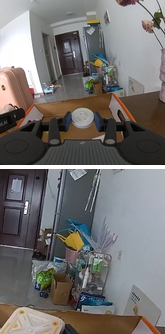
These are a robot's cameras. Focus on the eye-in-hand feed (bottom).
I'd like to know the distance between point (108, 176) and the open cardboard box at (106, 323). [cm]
around 236 cm
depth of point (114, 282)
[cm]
around 184 cm
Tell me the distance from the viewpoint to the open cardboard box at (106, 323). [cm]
around 39 cm
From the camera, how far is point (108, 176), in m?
around 2.44 m
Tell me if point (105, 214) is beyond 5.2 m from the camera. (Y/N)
N
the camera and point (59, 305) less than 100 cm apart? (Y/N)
N
